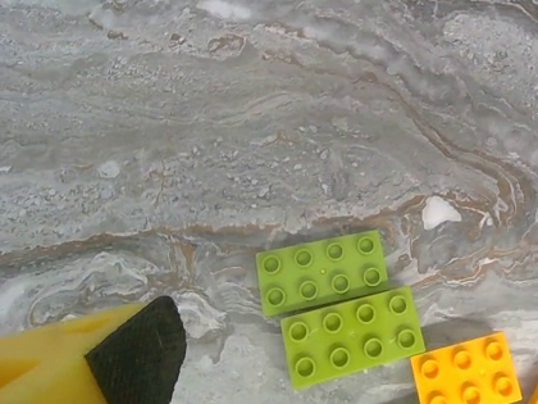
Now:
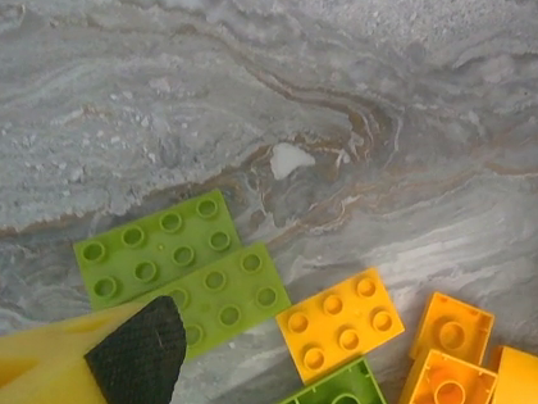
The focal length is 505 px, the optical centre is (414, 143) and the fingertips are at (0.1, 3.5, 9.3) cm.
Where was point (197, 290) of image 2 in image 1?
[350, 318]
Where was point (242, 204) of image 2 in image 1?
[392, 245]
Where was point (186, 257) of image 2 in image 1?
[343, 285]
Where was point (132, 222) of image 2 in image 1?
[302, 243]
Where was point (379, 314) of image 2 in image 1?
[502, 379]
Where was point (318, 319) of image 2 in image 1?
[447, 370]
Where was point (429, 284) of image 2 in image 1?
out of view
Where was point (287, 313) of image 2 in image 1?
[422, 357]
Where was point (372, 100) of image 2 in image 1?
[520, 170]
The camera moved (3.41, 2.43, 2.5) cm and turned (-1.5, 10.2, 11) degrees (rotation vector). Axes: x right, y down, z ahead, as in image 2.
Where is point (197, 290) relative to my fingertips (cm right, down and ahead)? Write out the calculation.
In image 1: (350, 318)
Lens distortion: small
Without the rotation = (350, 318) rotated by (1.5, -10.2, -11) degrees = (292, 327)
Parallax in x = 292 - 197 = 95 px
Pixels from centre = 292 - 414 = -122 px
Depth = (focal length * move right - pixels from centre * move ahead) / parallax = (505 * 3.41 - (-122) * 2.5) / 95 = (1722.05 - (-305)) / 95 = 2027.05 / 95 = 21.3 cm
Right of the camera = (x - centre x) * depth / focal length = (197 - 414) * 21.3 / 505 = -9.2 cm
Down from the camera = (y - centre y) * depth / focal length = (290 - 143) * 21.3 / 505 = 6.2 cm
Offset = (right, down, depth) - fingertips = (-9.2, 6.2, 21.3) - (0.1, 3.5, 9.3) = (-9.3, 2.7, 12.0) cm
Would the fingertips close on that exact spot? no
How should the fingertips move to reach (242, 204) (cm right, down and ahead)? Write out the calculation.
In image 1: (392, 245)
Lens distortion: small
Without the rotation = (392, 245) rotated by (1.5, -10.2, -11) degrees = (320, 244)
Parallax in x = 320 - 242 = 78 px
Pixels from centre = 320 - 414 = -94 px
Depth = (focal length * move right - pixels from centre * move ahead) / parallax = (505 * 3.41 - (-94) * 2.5) / 78 = (1722.05 - (-235)) / 78 = 1957.05 / 78 = 25.1 cm
Right of the camera = (x - centre x) * depth / focal length = (242 - 414) * 25.1 / 505 = -8.5 cm
Down from the camera = (y - centre y) * depth / focal length = (204 - 143) * 25.1 / 505 = 3.0 cm
Offset = (right, down, depth) - fingertips = (-8.5, 3.0, 25.1) - (0.1, 3.5, 9.3) = (-8.6, -0.5, 15.8) cm
Would the fingertips close on that exact spot? no
